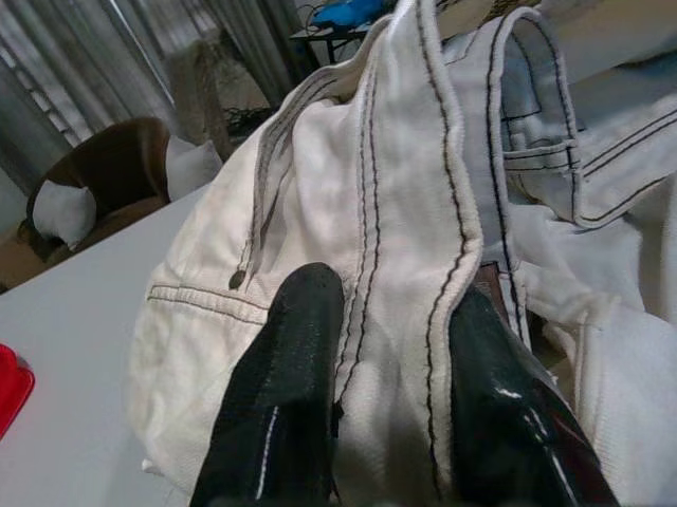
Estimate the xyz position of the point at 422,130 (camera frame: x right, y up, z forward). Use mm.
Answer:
(18, 28, 92)

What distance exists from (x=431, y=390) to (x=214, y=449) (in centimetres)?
3.4

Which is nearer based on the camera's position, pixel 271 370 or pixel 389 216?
pixel 271 370

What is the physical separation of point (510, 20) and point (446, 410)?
4.30 inches

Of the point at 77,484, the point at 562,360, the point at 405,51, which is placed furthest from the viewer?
the point at 77,484

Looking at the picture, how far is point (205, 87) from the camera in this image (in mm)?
1156

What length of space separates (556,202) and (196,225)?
16.6 cm

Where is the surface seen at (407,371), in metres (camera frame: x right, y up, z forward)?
(0.012, -0.020, 0.074)

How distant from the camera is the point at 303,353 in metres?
0.065

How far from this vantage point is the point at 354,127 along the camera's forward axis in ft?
0.404

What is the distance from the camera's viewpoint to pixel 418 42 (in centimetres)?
9.5

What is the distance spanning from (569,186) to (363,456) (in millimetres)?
166

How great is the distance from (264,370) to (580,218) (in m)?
0.180

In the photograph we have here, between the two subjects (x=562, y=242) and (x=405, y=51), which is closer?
(x=405, y=51)

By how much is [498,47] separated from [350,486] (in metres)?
0.113

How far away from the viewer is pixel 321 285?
81 millimetres

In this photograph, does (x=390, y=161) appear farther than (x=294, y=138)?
No

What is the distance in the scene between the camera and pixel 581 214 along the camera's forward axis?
0.194 meters

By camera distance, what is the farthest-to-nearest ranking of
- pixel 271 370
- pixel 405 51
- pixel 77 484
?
pixel 77 484 > pixel 405 51 > pixel 271 370

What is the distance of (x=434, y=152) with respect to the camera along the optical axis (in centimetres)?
8.9

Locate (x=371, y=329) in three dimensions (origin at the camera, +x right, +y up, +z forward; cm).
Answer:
(0.6, -1.4, 8.7)

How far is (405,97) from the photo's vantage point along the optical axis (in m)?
0.097

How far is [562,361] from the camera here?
149mm
